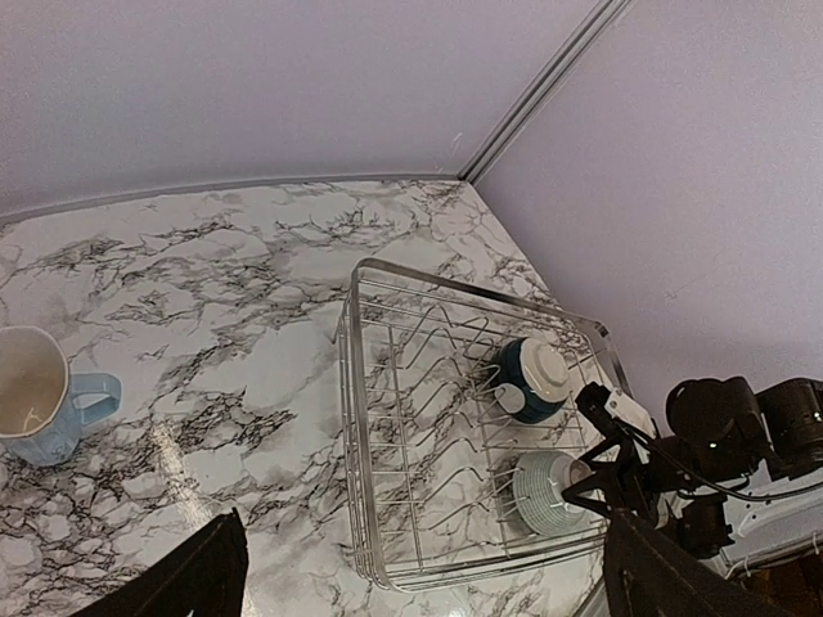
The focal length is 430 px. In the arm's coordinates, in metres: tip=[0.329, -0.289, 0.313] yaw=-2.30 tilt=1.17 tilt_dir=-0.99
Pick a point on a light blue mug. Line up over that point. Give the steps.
Light blue mug: at (44, 375)
Going straight down, the gripper lands at: (241, 578)
Offset right in the image ≈ -0.201 m
Offset up in the image ≈ 0.110 m
Image right, in the arm's axes = (cos(yaw), sin(yaw)) = (cos(-2.30), sin(-2.30)) = (-0.666, -0.746)
Image up, in the arm's axes = (-sin(yaw), cos(yaw)) = (0.746, -0.666)
Move = offset right × image right + offset up × image up = -0.201 × (-0.666, -0.746) + 0.110 × (0.746, -0.666) = (0.216, 0.077) m
Goal = tip + move = (0.329, -0.289) + (0.216, 0.077) = (0.545, -0.212) m
Length of the move = √(0.216² + 0.077²) = 0.229 m
Lined up before the move (within 0.02 m)? 0.229 ≥ 0.02, so no
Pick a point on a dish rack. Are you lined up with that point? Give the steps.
Dish rack: at (432, 449)
Going straight down, the gripper lands at: (241, 578)
Offset right in the image ≈ 0.192 m
Offset up in the image ≈ 0.163 m
Image right, in the arm's axes = (cos(yaw), sin(yaw)) = (cos(-2.30), sin(-2.30)) = (-0.666, -0.746)
Image up, in the arm's axes = (-sin(yaw), cos(yaw)) = (0.746, -0.666)
Move = offset right × image right + offset up × image up = 0.192 × (-0.666, -0.746) + 0.163 × (0.746, -0.666) = (-0.006, -0.252) m
Goal = tip + move = (0.329, -0.289) + (-0.006, -0.252) = (0.323, -0.541) m
Length of the move = √((-0.006)² + (-0.252)²) = 0.252 m
Lined up (within 0.02 m)? 0.252 ≥ 0.02, so no
